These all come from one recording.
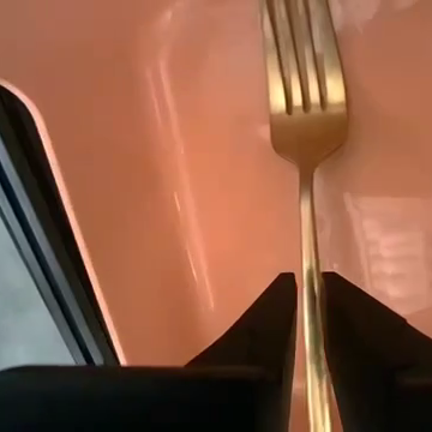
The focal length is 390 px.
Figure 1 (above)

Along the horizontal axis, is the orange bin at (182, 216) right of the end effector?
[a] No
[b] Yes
[a] No
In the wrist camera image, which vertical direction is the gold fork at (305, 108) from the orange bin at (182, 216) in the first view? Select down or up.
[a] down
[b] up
[b] up
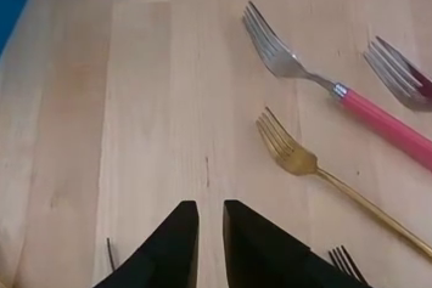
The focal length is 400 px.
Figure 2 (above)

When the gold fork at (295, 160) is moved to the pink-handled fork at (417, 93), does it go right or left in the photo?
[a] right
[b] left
[a] right
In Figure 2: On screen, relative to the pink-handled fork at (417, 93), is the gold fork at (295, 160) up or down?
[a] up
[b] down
[b] down
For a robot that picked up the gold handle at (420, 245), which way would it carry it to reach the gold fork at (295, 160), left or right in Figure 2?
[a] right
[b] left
[b] left
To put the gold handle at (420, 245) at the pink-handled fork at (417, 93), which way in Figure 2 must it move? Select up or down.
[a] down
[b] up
[b] up
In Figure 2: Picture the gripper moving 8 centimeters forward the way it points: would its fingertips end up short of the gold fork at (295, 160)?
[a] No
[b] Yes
[b] Yes
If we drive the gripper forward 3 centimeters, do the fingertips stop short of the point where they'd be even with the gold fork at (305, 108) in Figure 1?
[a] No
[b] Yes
[b] Yes
